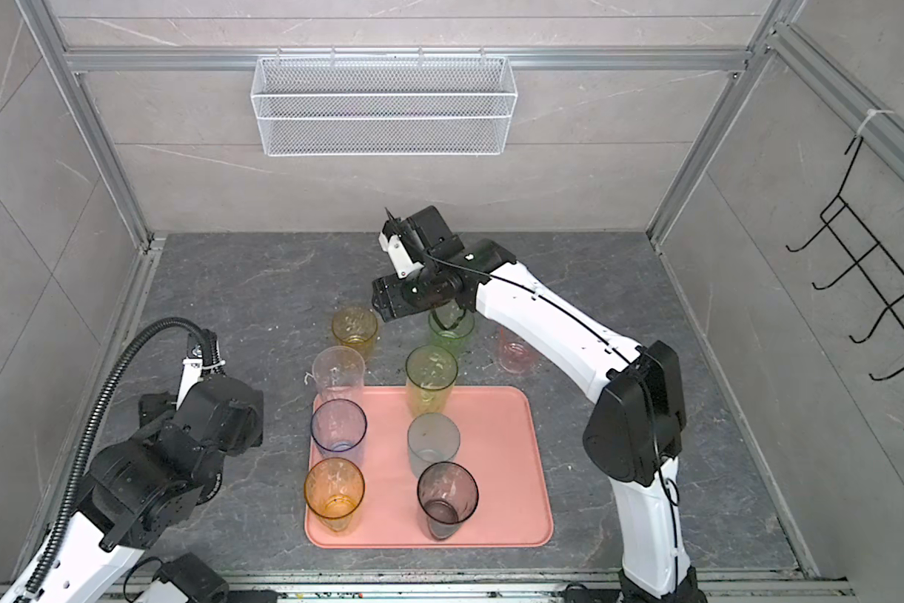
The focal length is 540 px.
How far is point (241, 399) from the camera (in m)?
0.517
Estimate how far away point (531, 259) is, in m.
1.194
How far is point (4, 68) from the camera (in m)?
0.827
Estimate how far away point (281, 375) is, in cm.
100.4
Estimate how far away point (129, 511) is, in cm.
44.1
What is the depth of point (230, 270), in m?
1.174
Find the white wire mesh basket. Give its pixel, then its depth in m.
(305, 114), 0.904 m
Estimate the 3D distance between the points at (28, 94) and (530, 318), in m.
0.849
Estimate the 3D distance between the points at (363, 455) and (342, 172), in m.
0.577
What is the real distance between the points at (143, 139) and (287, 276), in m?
0.398
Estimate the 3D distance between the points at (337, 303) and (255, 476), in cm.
37.7
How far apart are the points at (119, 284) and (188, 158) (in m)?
0.337
